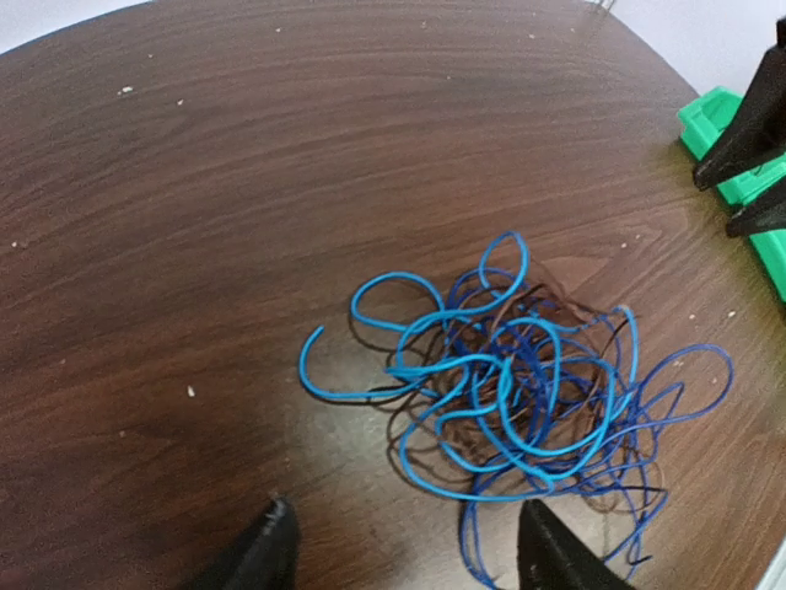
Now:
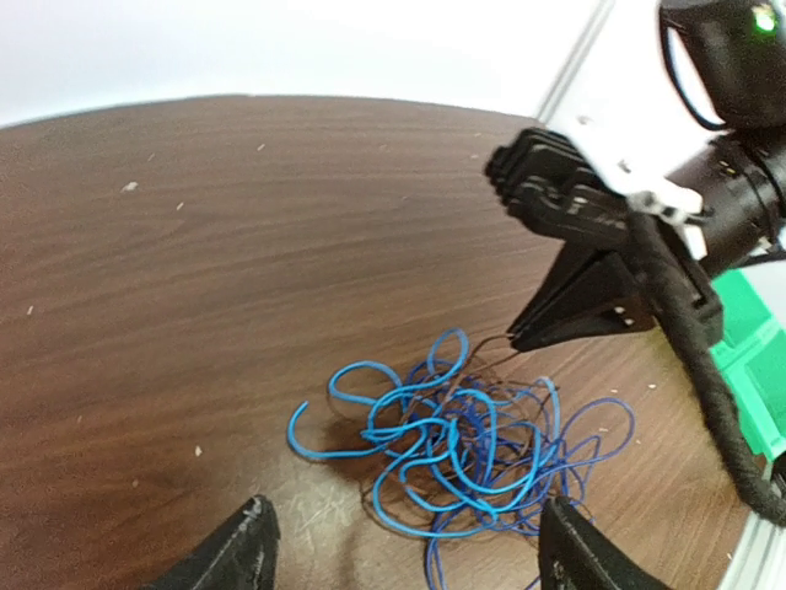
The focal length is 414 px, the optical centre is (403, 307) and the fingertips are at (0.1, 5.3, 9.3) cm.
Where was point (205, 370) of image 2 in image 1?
[202, 291]
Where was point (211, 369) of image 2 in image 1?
[209, 289]
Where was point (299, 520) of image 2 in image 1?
[311, 475]
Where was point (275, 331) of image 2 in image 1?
[288, 237]
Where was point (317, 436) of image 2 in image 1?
[334, 370]
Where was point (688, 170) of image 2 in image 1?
out of view
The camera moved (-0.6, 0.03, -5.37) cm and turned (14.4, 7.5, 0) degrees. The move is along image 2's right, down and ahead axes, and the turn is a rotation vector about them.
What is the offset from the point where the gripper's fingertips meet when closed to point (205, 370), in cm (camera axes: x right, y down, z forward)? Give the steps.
Match in image 1: (202, 291)
Lens distortion: significant, but it mostly cancels in the depth
Without the rotation = (202, 291) rotated by (-14.4, -7.5, 0) degrees = (124, 399)
Parallax in x = 124 - 205 = -81 px
Pixels from centre = 124 - 403 = -279 px
Depth = (focal length * move right - pixels from centre * move ahead) / parallax = (414 * (-0.6) - (-279) * (-5.37)) / (-81) = (-248.4 - 1498.23) / (-81) = -1746.63 / (-81) = 21.6 cm
Right of the camera ~ -11.3 cm
Down from the camera ~ 3.6 cm
From the fingertips = (right, down, depth) - fingertips = (-11.3, 3.6, 21.6) - (0.1, 5.3, 9.3) = (-11.4, -1.7, 12.3) cm
Would closing now pinch that exact spot? no
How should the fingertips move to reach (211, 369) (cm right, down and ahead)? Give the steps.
Match in image 1: (209, 289)
Lens distortion: significant, but it mostly cancels in the depth
Without the rotation = (209, 289) rotated by (-14.4, -7.5, 0) degrees = (133, 397)
Parallax in x = 133 - 211 = -78 px
Pixels from centre = 133 - 403 = -270 px
Depth = (focal length * move right - pixels from centre * move ahead) / parallax = (414 * (-0.6) - (-270) * (-5.37)) / (-78) = (-248.4 - 1449.9) / (-78) = -1698.3 / (-78) = 21.8 cm
Right of the camera ~ -10.9 cm
Down from the camera ~ 3.5 cm
From the fingertips = (right, down, depth) - fingertips = (-10.9, 3.5, 21.8) - (0.1, 5.3, 9.3) = (-11.0, -1.8, 12.5) cm
Would closing now pinch that exact spot? no
